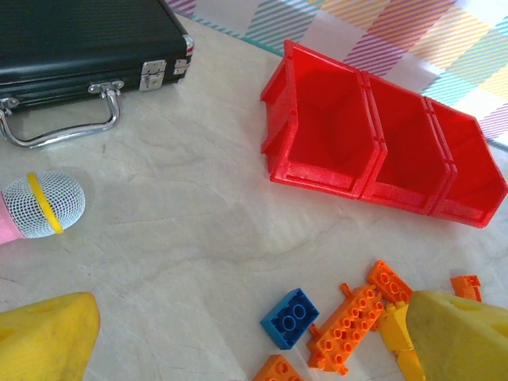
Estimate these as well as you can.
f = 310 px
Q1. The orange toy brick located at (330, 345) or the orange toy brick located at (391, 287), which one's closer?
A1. It's the orange toy brick located at (330, 345).

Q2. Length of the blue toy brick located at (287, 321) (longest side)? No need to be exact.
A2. 52 millimeters.

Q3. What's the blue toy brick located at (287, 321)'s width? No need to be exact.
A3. About 36 millimeters, judging by the image.

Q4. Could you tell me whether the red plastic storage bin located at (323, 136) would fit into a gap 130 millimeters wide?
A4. no

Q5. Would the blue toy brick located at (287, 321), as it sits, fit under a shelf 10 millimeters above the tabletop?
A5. no

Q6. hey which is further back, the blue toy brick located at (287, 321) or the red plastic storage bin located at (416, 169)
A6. The red plastic storage bin is the more distant one.

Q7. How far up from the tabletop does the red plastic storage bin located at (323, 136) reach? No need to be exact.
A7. It's 80 millimeters tall.

